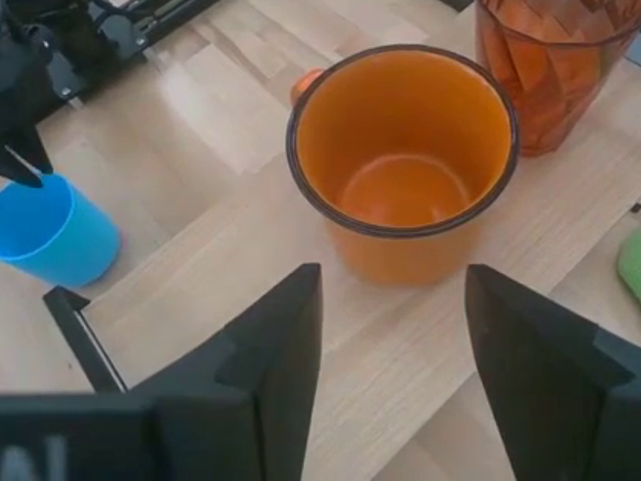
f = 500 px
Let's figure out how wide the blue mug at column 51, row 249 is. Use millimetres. about 80 millimetres
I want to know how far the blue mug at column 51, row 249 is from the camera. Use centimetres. about 42.1 centimetres
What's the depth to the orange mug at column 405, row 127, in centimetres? about 30.6 centimetres
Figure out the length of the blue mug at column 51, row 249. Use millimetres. about 116 millimetres
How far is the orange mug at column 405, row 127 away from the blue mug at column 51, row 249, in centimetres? about 32.5 centimetres
